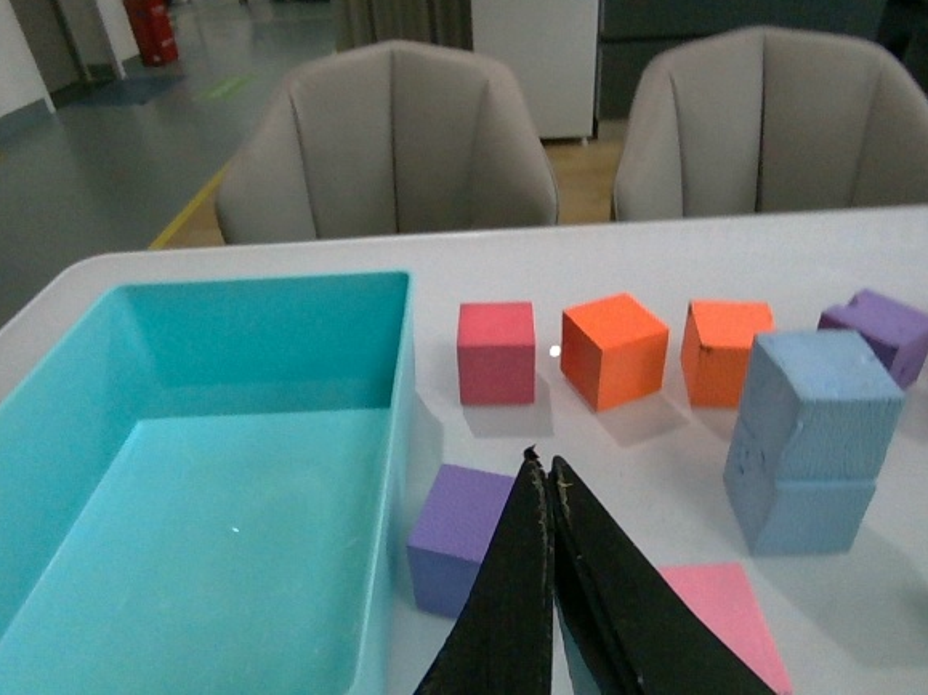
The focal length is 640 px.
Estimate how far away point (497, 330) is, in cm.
48.6
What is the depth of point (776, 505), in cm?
35.4
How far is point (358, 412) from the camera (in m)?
0.51
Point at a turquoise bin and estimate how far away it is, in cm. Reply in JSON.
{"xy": [199, 473], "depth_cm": 46.4}
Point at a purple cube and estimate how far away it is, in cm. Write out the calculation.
Pixel: (462, 535)
Edge pixels: (422, 608), (477, 470)
Span in pixels = √((477 − 422)² + (608 − 470)²) = 149 px
Physical span ≈ 8.2 cm
Distance from the camera = focal length × physical span / span in pixels = 640 × 8.2 / 149 = 35.2 cm
